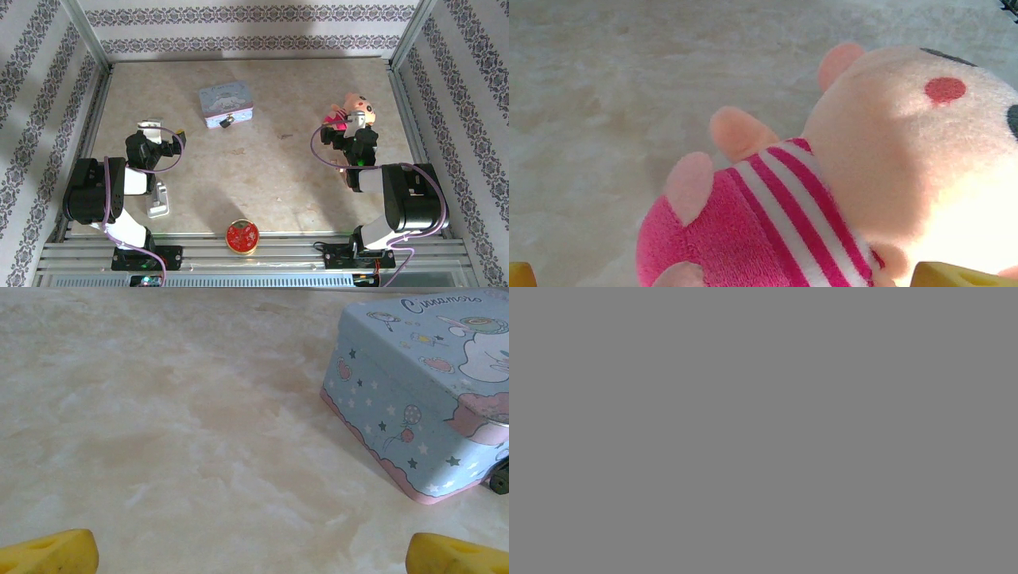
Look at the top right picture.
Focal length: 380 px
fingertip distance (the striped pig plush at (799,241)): 4 centimetres
